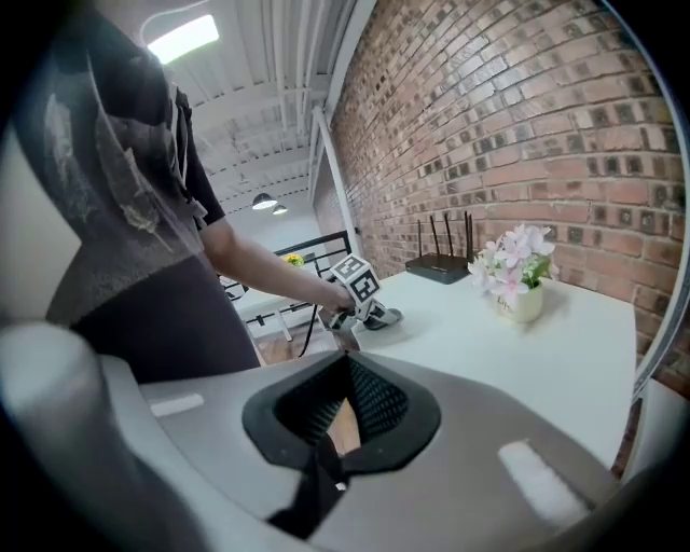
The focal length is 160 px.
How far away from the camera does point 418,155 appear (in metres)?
0.705

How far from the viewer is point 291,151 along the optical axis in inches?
117.52

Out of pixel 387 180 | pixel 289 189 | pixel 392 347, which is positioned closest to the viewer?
pixel 392 347

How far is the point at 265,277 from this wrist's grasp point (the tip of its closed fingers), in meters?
0.232

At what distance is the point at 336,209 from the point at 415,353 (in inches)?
107.88

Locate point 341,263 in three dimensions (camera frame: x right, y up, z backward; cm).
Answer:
(-1.8, 1.4, -34.1)

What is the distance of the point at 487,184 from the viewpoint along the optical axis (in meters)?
0.444

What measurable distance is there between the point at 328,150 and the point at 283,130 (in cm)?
125.4

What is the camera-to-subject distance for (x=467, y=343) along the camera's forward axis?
26.9 cm

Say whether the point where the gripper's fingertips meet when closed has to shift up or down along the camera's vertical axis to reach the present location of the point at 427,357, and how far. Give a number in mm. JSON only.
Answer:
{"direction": "down", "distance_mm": 116}

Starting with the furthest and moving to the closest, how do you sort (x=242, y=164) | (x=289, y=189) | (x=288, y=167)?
(x=289, y=189) > (x=288, y=167) > (x=242, y=164)

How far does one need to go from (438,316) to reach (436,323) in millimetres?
31

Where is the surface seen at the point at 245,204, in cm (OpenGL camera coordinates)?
(-329.2, 208.5, -442.1)

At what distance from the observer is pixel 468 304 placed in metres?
0.380

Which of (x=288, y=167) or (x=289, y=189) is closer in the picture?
(x=288, y=167)

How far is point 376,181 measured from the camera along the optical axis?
3.964ft

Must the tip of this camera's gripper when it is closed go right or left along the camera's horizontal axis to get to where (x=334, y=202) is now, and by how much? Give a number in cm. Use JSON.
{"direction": "left", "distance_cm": 25.0}

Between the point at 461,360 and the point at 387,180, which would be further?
the point at 387,180

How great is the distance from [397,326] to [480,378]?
22.7cm

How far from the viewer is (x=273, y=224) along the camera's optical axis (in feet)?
15.924

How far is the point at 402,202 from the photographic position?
0.990 m

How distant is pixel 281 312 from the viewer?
2.090 m

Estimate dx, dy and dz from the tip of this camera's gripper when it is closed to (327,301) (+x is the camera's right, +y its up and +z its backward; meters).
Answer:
(-0.038, -0.010, -0.219)

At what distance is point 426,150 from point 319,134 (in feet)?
7.168

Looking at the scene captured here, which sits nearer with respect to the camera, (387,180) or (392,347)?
(392,347)

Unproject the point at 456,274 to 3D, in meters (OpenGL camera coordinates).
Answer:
(0.371, -0.014, -0.507)

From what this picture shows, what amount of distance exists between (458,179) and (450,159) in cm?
9.9
